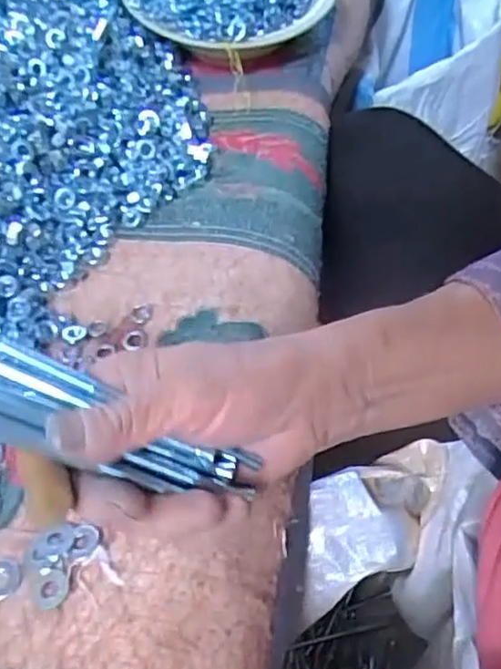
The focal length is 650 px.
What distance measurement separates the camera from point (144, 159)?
1.493 feet

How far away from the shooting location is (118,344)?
0.392 m

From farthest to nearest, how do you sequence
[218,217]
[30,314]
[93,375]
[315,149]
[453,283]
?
[315,149] → [218,217] → [30,314] → [453,283] → [93,375]

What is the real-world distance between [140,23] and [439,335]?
13.99 inches

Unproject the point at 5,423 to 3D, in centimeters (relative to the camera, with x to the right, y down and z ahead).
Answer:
(-9.2, 3.3, 24.6)

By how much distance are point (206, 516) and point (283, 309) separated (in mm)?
193

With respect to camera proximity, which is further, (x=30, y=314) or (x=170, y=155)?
(x=170, y=155)

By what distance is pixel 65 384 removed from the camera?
270mm

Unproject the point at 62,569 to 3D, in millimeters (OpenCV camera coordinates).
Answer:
(-90, 113, 311)

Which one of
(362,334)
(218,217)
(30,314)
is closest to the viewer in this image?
(362,334)

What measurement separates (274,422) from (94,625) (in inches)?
5.07

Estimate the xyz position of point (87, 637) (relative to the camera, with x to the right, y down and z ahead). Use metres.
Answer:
(-0.074, 0.137, 0.290)

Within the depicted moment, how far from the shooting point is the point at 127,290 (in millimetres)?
415

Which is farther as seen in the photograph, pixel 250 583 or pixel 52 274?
pixel 52 274

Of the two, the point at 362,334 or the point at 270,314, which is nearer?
the point at 362,334

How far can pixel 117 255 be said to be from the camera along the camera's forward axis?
43.1 centimetres

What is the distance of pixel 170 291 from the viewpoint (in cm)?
41.1

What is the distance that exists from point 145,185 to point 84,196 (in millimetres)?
41

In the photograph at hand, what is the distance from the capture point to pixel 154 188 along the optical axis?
45.0cm

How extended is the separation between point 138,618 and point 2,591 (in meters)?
0.068

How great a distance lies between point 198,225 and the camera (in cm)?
43.8

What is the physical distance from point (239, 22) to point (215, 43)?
23mm

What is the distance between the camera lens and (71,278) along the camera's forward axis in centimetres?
41.6
